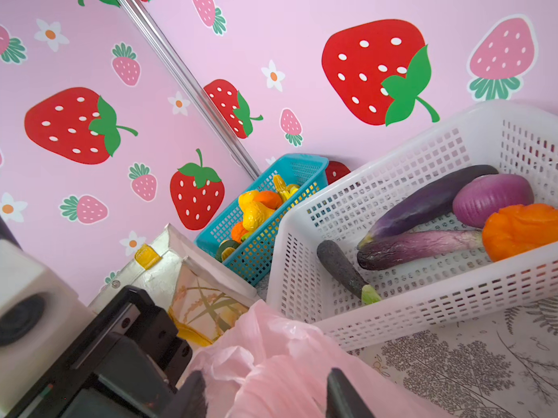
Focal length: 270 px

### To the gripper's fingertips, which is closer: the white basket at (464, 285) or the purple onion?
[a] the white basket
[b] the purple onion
a

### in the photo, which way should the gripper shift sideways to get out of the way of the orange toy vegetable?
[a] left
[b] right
a

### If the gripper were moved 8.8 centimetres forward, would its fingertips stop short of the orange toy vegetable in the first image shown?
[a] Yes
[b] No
a

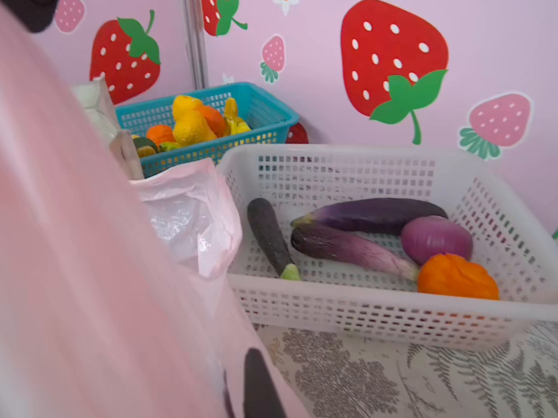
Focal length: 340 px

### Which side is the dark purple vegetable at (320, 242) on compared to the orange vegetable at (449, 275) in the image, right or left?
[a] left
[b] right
a

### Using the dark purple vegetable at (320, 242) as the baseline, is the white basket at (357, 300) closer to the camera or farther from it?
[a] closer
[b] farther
a

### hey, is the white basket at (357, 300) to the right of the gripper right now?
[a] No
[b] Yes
b

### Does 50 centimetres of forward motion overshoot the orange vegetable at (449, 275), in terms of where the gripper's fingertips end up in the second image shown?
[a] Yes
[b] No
a

